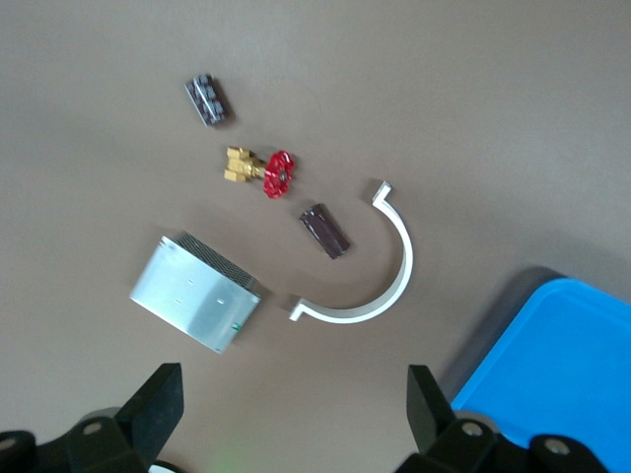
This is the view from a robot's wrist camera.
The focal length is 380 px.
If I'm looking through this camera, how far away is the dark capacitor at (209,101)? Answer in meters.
about 0.394 meters
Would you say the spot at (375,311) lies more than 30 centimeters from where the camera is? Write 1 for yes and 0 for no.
1
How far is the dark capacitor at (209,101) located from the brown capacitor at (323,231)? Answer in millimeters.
about 182 millimeters
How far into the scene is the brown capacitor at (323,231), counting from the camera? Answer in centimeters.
about 42.8 centimeters
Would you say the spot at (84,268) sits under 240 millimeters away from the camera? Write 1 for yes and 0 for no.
0
